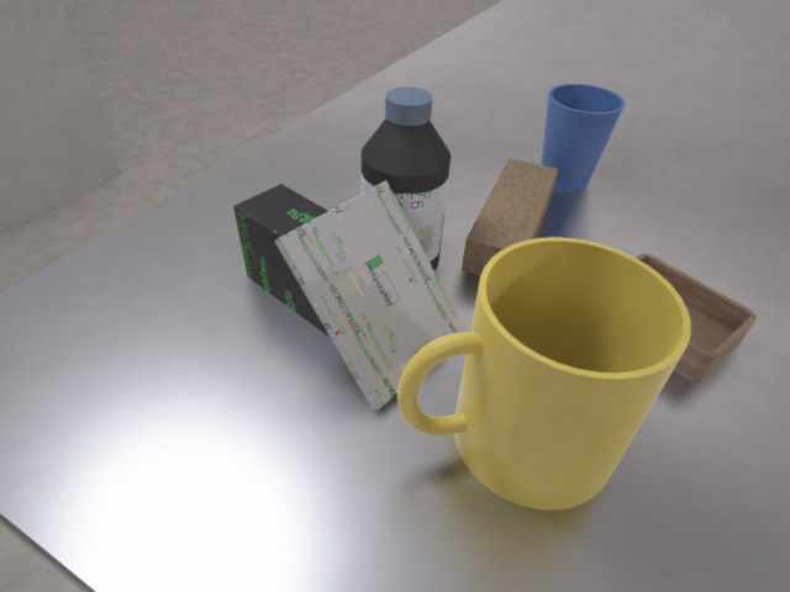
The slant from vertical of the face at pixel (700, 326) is 90 deg.
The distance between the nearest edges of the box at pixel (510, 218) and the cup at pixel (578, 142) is 1.3 cm.
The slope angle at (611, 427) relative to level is 90 deg.
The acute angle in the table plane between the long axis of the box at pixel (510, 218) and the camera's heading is 20 deg.
